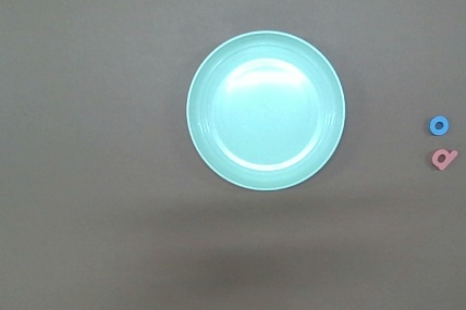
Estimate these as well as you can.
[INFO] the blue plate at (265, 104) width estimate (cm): 19.6
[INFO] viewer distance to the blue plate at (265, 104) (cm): 54.5
